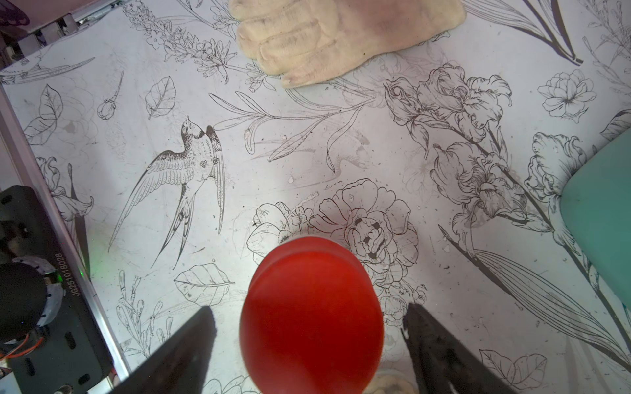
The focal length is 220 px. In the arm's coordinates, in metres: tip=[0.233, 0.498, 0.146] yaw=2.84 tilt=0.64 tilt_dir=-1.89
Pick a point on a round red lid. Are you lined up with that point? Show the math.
Round red lid: at (310, 324)
Going straight down, the gripper lands at: (311, 319)
Gap right in the image ≈ -0.001 m
Gap up in the image ≈ -0.001 m
Image right, in the arm's axes = (cos(yaw), sin(yaw)) = (cos(2.84), sin(2.84)) = (-0.955, 0.297)
Image up, in the arm's axes = (-sin(yaw), cos(yaw)) = (-0.297, -0.955)
Move = gap right × image right + gap up × image up = -0.001 × (-0.955, 0.297) + (-0.001) × (-0.297, -0.955) = (0.001, 0.001) m
New position = tip + move = (0.233, 0.498) + (0.001, 0.001) = (0.234, 0.499) m
Distance to move = √(0.001² + 0.001²) = 0.001 m
Lined up (within 0.02 m)? 0.001 < 0.02, so yes
